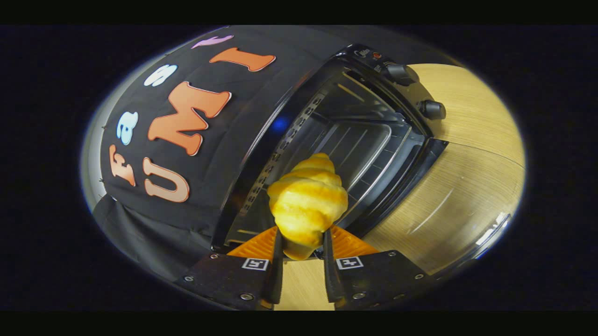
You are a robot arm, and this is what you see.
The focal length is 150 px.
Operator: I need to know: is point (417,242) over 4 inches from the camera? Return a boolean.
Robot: True
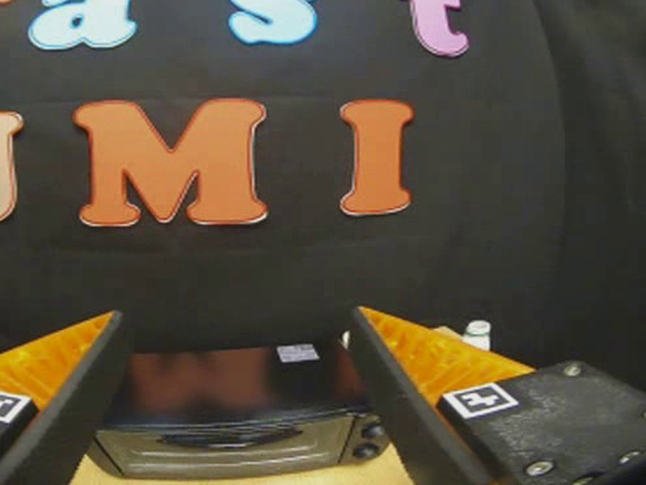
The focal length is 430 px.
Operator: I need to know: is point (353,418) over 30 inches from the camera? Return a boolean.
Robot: False
